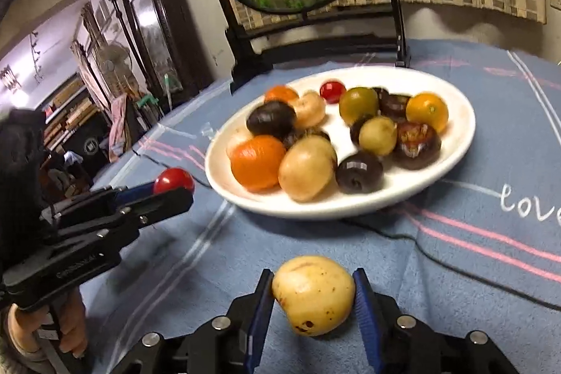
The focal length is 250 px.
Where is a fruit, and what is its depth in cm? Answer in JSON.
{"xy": [256, 160], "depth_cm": 17.8}
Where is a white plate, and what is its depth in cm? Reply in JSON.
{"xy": [397, 176], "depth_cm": 17.2}
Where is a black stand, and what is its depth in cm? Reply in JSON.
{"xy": [250, 63], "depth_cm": 47.3}
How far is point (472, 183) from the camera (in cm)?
15.8
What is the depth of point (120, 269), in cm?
19.3
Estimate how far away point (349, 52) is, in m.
0.382
